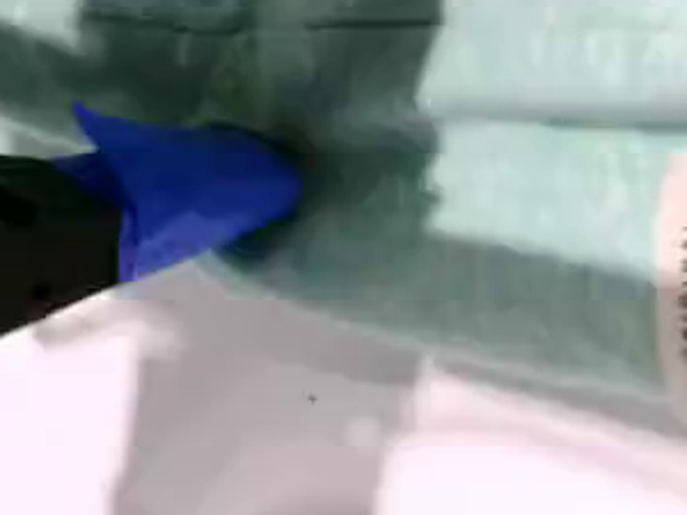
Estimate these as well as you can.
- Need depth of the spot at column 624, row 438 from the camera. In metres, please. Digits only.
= 0.109
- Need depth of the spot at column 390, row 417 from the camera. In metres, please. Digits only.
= 0.128
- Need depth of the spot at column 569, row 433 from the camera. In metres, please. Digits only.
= 0.113
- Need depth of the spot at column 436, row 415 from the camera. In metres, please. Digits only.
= 0.124
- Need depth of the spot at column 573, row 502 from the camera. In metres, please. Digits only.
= 0.115
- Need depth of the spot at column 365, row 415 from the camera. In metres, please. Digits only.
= 0.131
